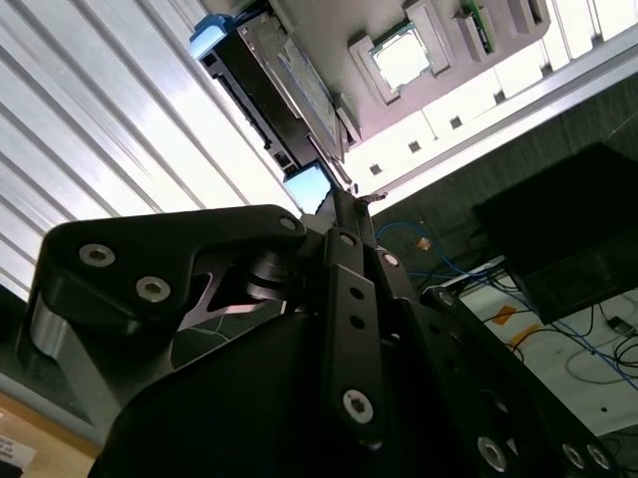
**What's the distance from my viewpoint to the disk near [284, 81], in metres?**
Somewhere near 0.19 m.

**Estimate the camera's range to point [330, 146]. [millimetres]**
The camera is 210 mm from point [330, 146].

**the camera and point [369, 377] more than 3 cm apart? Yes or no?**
yes

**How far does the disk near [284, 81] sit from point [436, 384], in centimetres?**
The distance is about 16 cm.

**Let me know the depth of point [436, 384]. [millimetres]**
75 mm or so.

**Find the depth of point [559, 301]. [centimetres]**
I'd say 102 cm.

